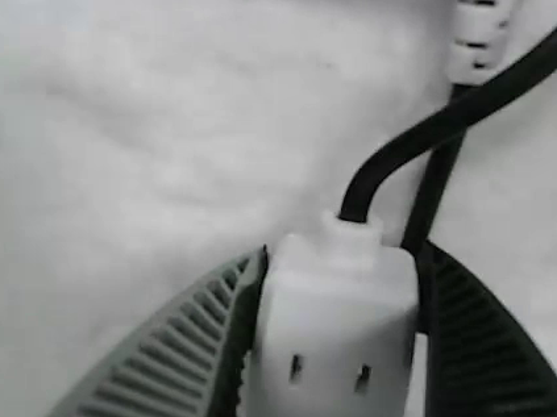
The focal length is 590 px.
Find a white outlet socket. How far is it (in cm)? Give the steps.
Position in the image: (331, 350)
Edges: (254, 339), (409, 362)
Span in the image = sqrt((409 - 254)**2 + (362 - 339)**2) = 157 px
Physical span ~ 2.7 cm
Distance = focal length * physical span / span in the image = 590 * 2.7 / 157 = 10.1 cm
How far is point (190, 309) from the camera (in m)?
0.100
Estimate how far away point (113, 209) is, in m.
0.130
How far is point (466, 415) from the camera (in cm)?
7.7
